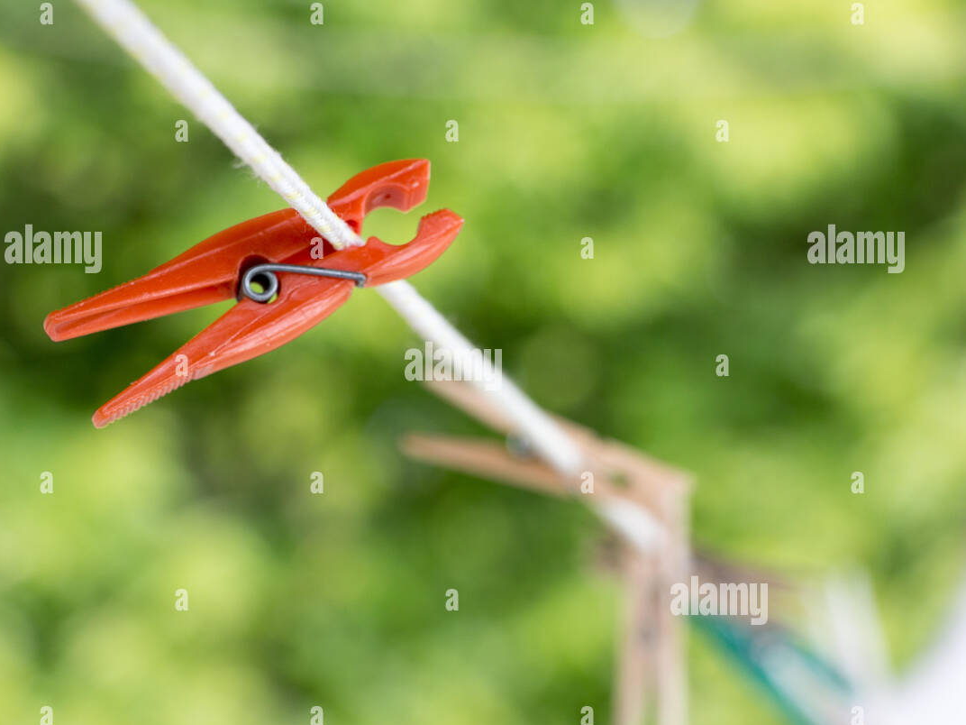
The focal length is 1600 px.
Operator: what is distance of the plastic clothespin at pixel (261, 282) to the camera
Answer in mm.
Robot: 282
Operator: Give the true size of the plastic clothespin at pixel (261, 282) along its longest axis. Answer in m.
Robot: 0.073
